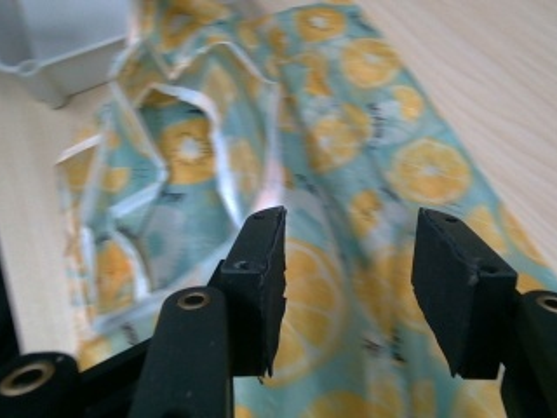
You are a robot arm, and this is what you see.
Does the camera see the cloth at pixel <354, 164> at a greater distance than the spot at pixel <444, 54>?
No.
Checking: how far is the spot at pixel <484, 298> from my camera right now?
The spot at pixel <484, 298> sits about 6.7 centimeters away.
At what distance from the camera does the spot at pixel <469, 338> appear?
7.0 centimeters, roughly.
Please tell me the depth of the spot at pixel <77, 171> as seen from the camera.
The camera is 28.1 centimeters from the spot at pixel <77, 171>.
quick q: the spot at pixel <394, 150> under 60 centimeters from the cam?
Yes.
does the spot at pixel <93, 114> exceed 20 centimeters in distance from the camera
Yes.
